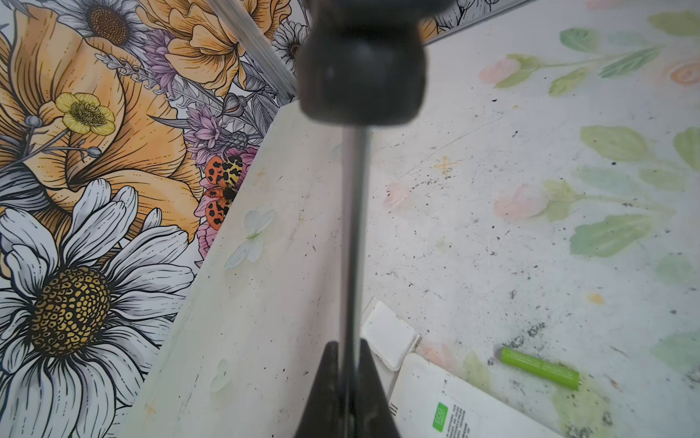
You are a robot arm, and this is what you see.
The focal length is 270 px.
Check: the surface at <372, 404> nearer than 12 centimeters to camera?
Yes.

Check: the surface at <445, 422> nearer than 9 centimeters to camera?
No.

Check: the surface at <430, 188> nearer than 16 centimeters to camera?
No.

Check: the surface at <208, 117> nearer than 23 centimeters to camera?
No.

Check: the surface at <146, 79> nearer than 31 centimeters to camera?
No.

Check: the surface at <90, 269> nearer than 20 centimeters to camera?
No.

